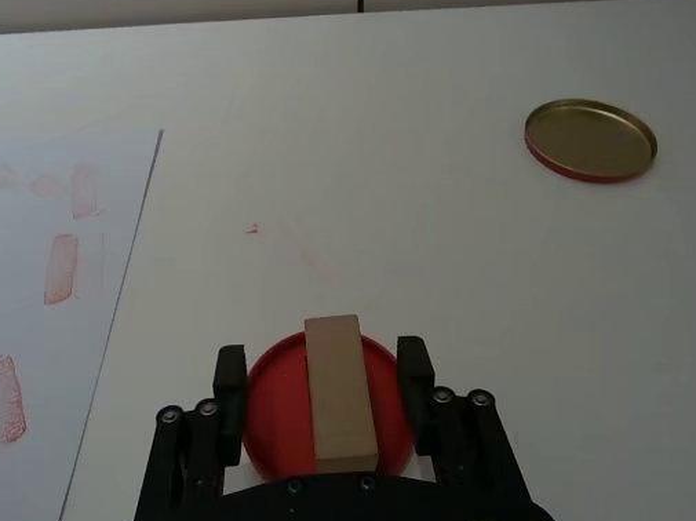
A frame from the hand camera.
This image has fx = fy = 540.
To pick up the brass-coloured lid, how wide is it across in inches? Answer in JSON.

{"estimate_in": 3}

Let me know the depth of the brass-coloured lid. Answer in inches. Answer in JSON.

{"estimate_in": 11}

